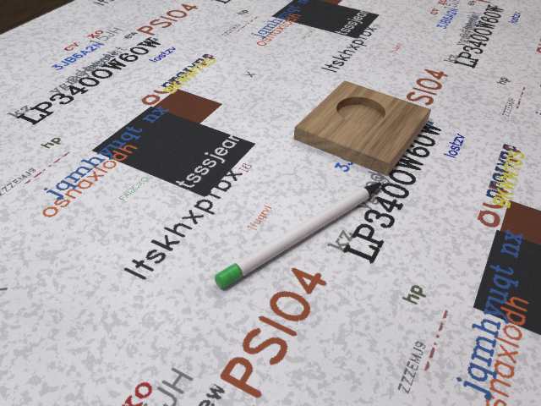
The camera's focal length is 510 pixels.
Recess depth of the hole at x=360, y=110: 6 millimetres
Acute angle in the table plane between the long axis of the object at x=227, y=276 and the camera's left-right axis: 40 degrees
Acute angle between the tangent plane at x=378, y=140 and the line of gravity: 90 degrees
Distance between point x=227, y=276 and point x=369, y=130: 145 millimetres
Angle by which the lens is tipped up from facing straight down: 47 degrees
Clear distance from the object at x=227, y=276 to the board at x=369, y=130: 9 millimetres
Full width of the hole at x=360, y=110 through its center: 33 millimetres
